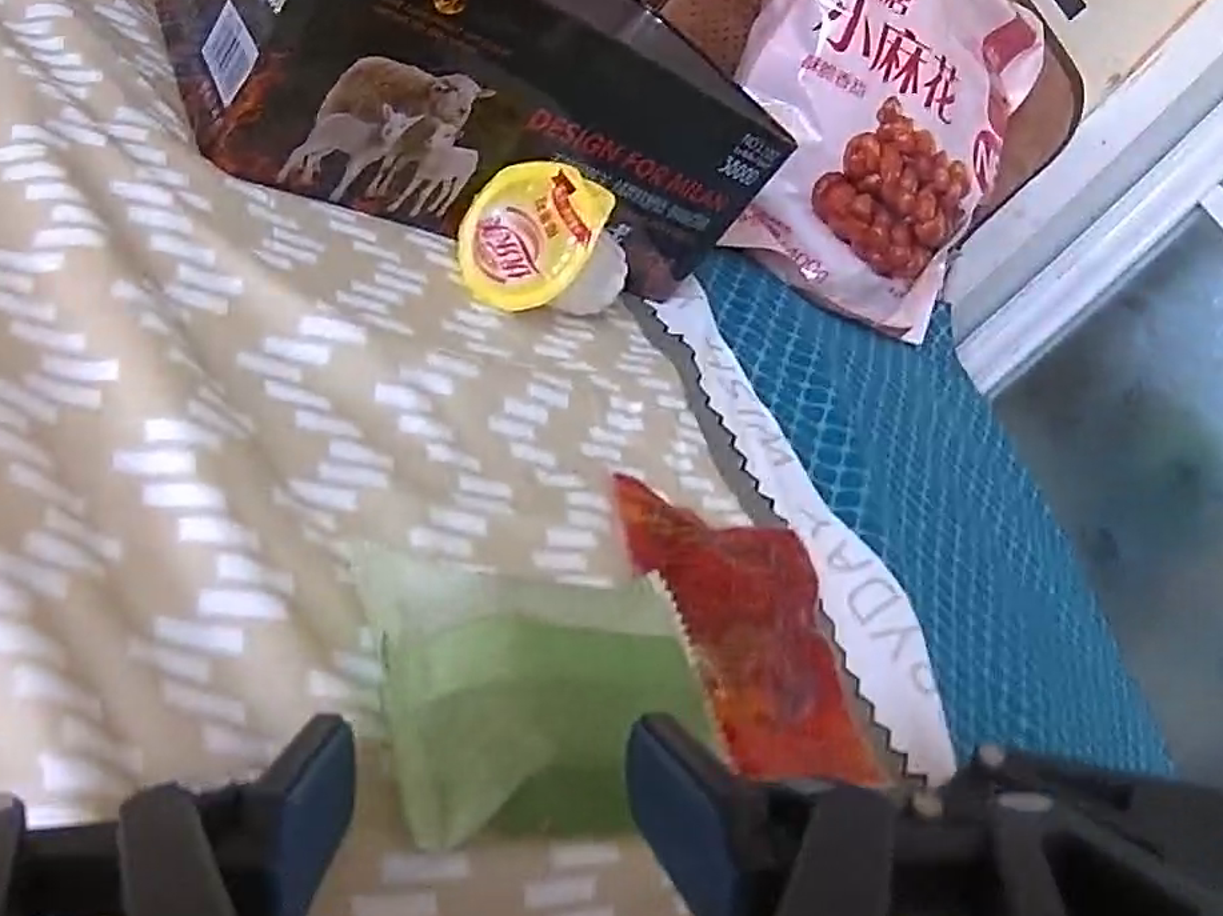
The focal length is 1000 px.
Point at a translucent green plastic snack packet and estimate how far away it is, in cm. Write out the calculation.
Pixel: (536, 699)
Endpoints: (526, 579), (553, 832)
Size in the image = √((553 - 526)² + (832 - 579)²) = 254 px
Actual size ≈ 4.9 cm
Depth = focal length · actual size / size in the image = 1000 · 4.9 / 254 = 19.3 cm
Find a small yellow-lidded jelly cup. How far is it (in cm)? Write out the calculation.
Pixel: (532, 235)
Endpoints: (488, 306), (569, 164)
Size in the image = √((569 - 488)² + (306 - 164)²) = 163 px
Actual size ≈ 5.0 cm
Depth = focal length · actual size / size in the image = 1000 · 5.0 / 163 = 30.7 cm
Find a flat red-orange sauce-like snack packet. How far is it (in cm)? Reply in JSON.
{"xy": [750, 632], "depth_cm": 25.7}
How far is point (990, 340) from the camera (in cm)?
71.5
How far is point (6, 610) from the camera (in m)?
0.141
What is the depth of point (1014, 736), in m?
0.346
